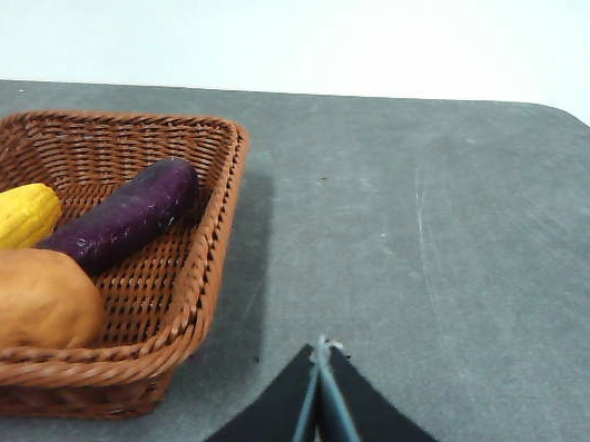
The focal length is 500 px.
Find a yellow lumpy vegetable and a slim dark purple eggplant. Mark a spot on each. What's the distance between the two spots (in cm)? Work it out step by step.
Yellow lumpy vegetable: pixel (8, 218), depth: about 29.8 cm
Slim dark purple eggplant: pixel (127, 215), depth: about 32.0 cm
Difference in the image plane: about 6.2 cm
Depth difference = 32.0 - 29.8 = 2.2 cm
Straight-line distance = sqrt(difference in the image plane^2 + depth difference^2) = sqrt(6.2^2 + 2.2^2) = 6.6 cm
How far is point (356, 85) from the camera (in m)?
0.700
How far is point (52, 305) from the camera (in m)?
0.223
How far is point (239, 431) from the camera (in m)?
0.084
